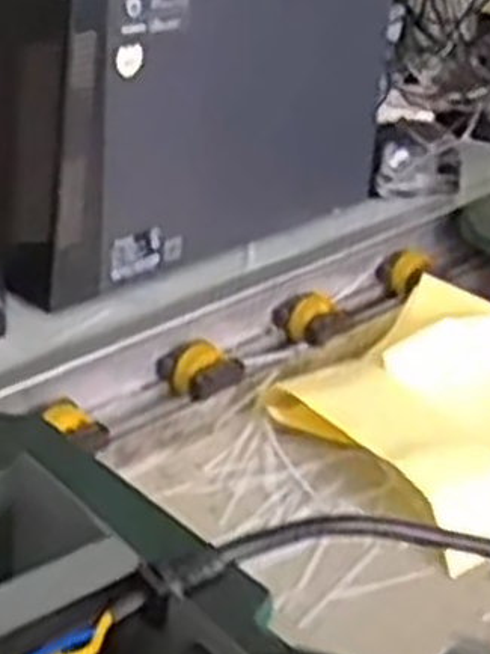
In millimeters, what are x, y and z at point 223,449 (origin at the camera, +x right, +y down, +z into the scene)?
(-18, 98, 961)

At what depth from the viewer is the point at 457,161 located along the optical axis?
4.209ft

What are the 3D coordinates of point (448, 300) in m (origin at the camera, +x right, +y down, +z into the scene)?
(0.187, -0.026, 1.104)

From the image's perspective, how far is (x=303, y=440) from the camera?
3.141 feet

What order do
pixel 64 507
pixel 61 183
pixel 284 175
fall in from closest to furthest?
pixel 64 507 < pixel 61 183 < pixel 284 175

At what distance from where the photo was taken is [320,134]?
1123 millimetres

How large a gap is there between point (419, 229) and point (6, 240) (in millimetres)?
458

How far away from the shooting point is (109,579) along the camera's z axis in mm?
419

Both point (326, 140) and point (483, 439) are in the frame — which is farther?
point (326, 140)

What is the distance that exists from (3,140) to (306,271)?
0.343 m

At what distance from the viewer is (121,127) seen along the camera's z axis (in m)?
0.923

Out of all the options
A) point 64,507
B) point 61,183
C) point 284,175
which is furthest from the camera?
point 284,175

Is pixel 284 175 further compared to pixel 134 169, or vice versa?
pixel 284 175

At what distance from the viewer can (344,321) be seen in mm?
1076

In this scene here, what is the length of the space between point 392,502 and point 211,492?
0.141m

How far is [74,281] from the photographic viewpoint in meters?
0.961

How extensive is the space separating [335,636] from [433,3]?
0.943 meters

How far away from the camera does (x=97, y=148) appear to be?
91.3cm

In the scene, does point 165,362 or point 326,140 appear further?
point 326,140

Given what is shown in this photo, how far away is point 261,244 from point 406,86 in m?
0.299

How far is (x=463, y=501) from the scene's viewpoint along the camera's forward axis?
0.892m

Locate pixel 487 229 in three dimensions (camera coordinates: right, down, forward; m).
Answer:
(0.246, -0.101, 1.210)

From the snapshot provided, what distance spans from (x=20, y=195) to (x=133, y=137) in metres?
0.105
